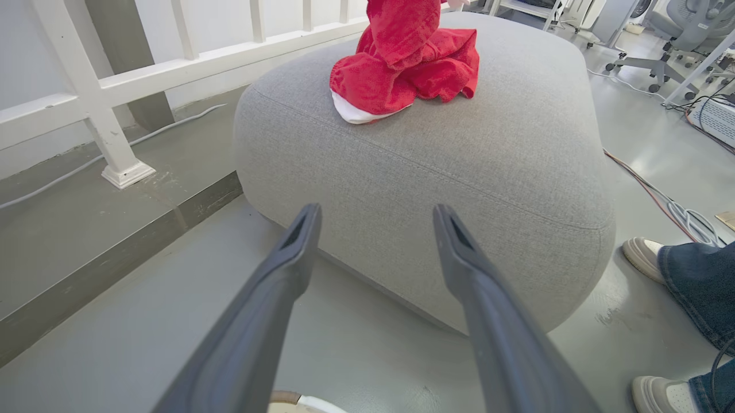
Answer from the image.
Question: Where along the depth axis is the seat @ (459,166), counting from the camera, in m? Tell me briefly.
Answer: In this image, the depth of the seat @ (459,166) is roughly 0.314 m.

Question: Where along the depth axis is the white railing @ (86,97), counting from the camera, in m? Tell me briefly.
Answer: In this image, the depth of the white railing @ (86,97) is roughly 0.439 m.

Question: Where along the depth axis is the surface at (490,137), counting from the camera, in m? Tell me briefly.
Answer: In this image, the depth of the surface at (490,137) is roughly 0.334 m.

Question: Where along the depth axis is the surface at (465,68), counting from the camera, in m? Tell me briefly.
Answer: In this image, the depth of the surface at (465,68) is roughly 0.356 m.

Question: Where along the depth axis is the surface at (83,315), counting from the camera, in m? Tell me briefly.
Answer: In this image, the depth of the surface at (83,315) is roughly 0.426 m.

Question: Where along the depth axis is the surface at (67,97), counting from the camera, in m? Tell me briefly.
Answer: In this image, the depth of the surface at (67,97) is roughly 0.420 m.

